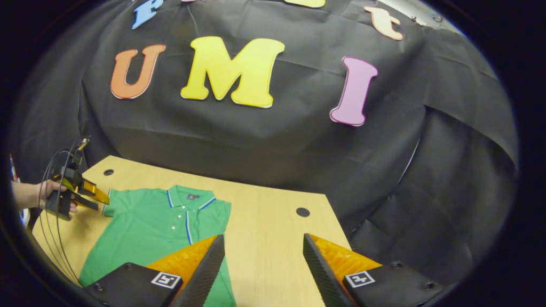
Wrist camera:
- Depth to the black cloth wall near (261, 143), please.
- 64.4 centimeters
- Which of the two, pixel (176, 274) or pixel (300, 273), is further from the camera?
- Pixel (300, 273)
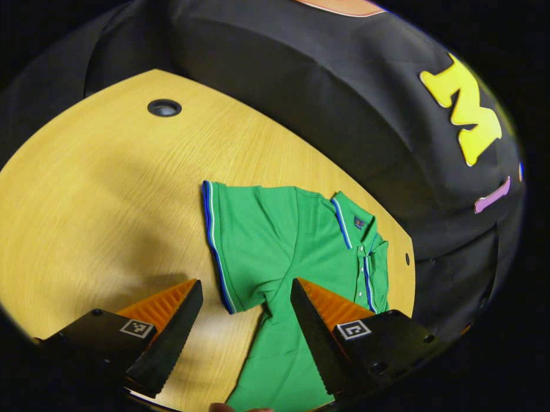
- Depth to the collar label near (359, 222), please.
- 35.6 centimeters
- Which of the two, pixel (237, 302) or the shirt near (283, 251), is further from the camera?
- The shirt near (283, 251)
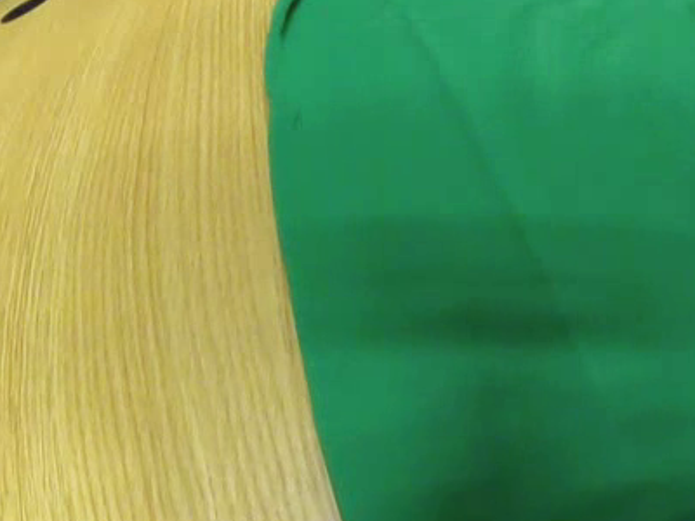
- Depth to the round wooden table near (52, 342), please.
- 17.8 centimeters
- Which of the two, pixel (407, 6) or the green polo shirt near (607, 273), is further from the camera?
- Pixel (407, 6)
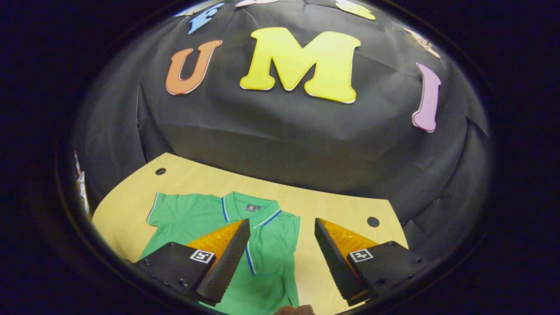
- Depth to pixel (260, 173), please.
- 53.6 centimeters
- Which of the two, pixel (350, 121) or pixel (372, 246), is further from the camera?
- Pixel (350, 121)
